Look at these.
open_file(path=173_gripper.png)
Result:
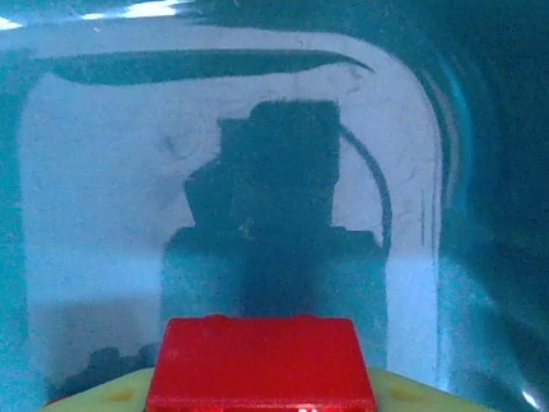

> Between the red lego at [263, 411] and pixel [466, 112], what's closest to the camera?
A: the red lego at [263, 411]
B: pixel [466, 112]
A
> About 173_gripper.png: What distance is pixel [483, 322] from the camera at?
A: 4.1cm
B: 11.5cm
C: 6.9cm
B
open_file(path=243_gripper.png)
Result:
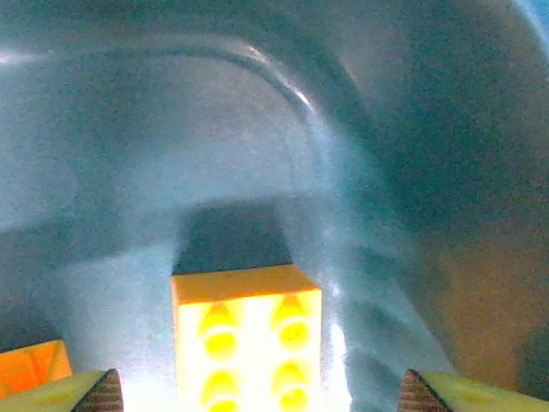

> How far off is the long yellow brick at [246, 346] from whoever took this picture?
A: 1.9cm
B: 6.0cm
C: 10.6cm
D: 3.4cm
C
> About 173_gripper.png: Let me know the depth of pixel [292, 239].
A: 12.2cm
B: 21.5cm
A
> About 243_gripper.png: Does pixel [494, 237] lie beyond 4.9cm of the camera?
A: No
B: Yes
B
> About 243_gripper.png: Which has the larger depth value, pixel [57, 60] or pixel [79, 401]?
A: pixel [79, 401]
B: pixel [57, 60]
B
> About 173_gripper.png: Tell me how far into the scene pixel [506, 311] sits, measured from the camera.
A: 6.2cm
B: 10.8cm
B
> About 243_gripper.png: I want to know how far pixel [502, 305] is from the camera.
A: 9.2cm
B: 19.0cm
A
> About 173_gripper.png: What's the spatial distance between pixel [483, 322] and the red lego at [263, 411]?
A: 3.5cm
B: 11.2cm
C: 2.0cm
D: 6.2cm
D
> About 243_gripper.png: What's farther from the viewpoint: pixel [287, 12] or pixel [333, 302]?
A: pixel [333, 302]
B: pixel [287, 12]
A
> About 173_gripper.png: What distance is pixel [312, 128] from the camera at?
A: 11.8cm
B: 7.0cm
A
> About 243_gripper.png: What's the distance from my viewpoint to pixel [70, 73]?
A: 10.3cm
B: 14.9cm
A
